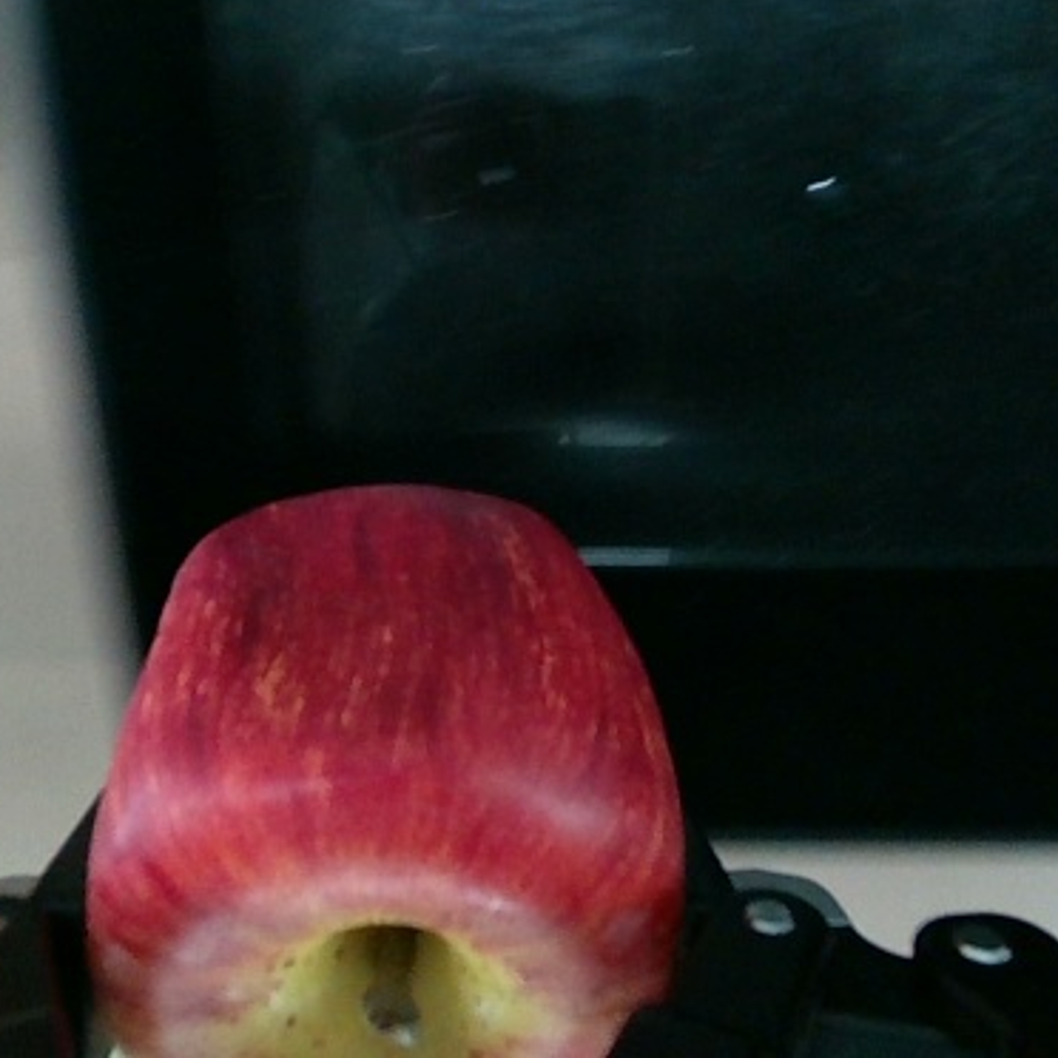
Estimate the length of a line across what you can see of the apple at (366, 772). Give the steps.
True size ≈ 5.8 cm
Edges: (109, 772), (672, 772)
Apparent size = 672 - 109 = 563 px
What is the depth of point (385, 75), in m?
0.268
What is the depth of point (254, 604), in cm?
12.2
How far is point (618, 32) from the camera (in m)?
0.262
